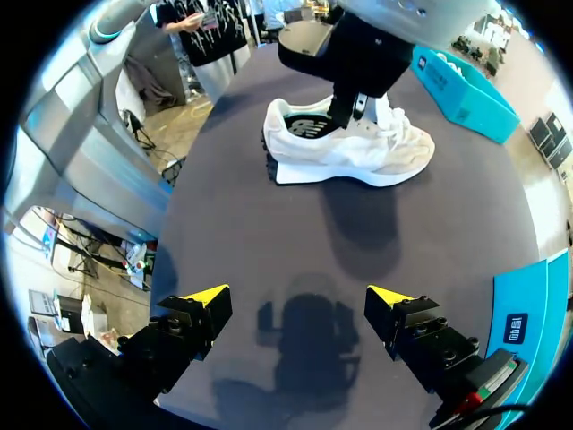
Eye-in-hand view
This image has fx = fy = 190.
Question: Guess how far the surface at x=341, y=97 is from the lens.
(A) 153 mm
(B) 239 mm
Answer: A

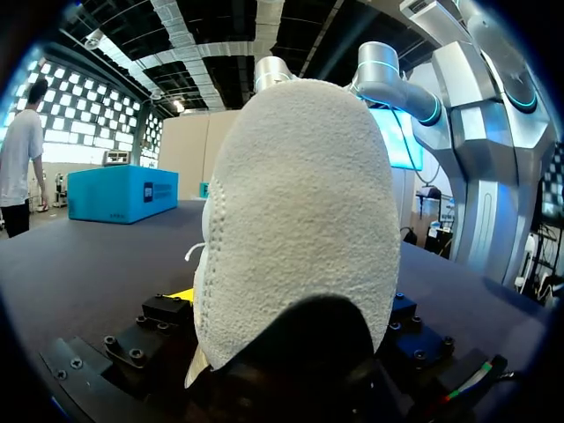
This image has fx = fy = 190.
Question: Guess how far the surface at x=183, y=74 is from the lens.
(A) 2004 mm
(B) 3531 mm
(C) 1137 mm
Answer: B

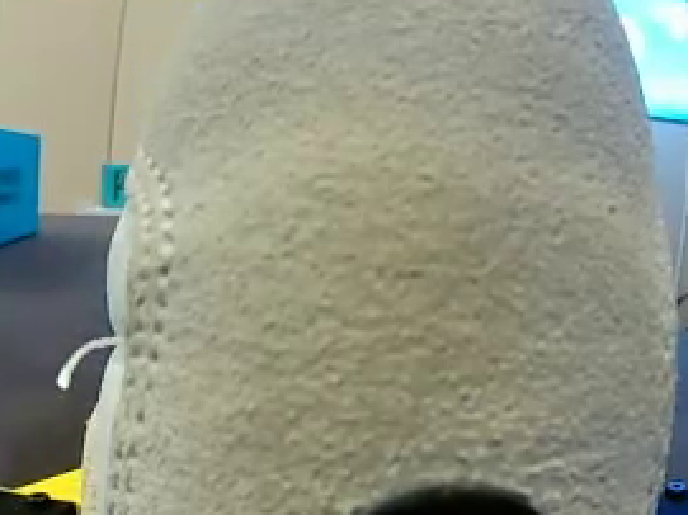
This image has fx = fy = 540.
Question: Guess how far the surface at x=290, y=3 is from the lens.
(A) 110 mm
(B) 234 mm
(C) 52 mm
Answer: C

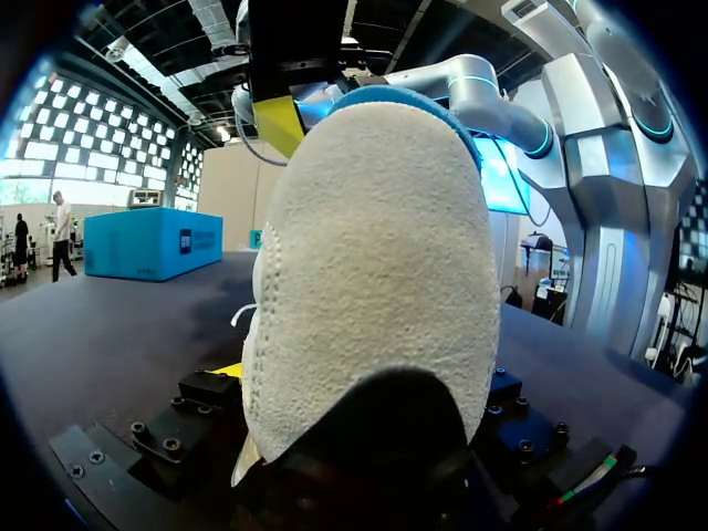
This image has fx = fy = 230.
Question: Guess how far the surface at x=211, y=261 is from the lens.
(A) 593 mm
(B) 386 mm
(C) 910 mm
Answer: A

